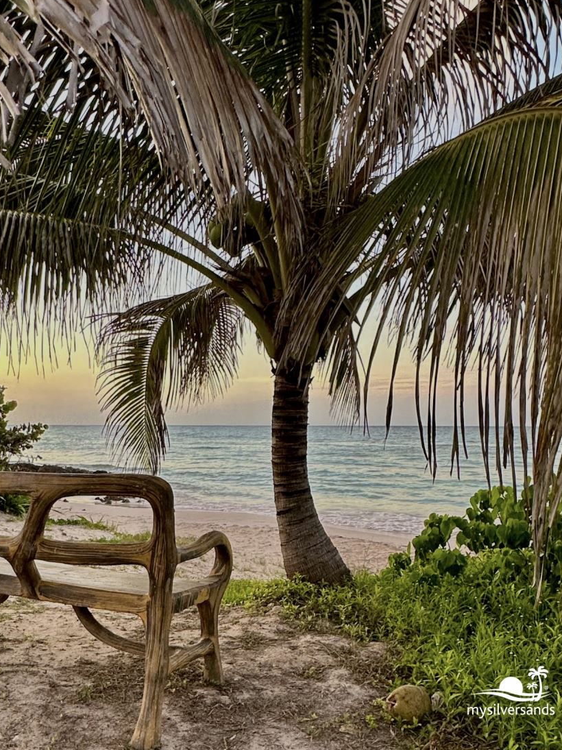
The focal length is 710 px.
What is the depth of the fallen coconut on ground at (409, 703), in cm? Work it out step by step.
Edges: (386, 703), (431, 703)
Physical size ≈ 15.8 cm
Size in pixels = 431 - 386 = 45 px
Distance = focal length × physical size / size in pixels = 710 × 15.8 / 45 = 249.3 cm
